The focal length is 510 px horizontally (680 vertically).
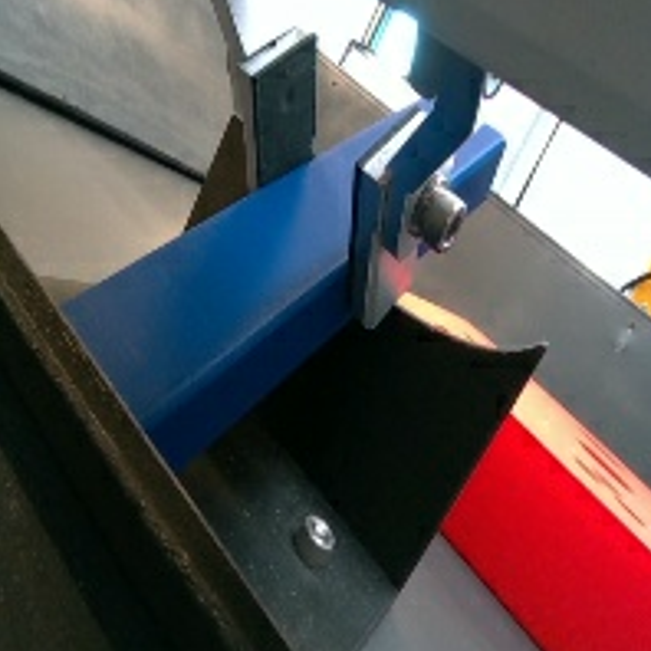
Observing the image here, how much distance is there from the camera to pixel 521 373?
14.1 centimetres

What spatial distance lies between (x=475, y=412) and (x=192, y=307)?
8.1cm

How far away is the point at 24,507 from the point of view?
0.327 ft

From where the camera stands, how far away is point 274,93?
13.5 cm

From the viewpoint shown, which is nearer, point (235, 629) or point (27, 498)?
point (235, 629)

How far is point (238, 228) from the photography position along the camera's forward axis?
12.9cm

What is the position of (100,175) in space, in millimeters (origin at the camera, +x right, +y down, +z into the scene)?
(-124, -62, 277)

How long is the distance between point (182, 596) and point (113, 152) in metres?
0.309

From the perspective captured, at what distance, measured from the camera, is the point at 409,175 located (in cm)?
11.0

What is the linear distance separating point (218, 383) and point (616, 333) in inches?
20.48

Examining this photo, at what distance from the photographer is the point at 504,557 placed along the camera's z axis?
0.212m

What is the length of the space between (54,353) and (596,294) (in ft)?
1.827

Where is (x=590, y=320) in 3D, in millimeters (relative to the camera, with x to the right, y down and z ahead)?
(268, -4, 530)

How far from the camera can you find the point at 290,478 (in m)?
0.159

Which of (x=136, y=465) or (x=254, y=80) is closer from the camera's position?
(x=136, y=465)

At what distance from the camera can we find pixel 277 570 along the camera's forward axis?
12.3 centimetres

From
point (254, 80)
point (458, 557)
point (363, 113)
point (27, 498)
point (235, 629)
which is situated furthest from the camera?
point (363, 113)
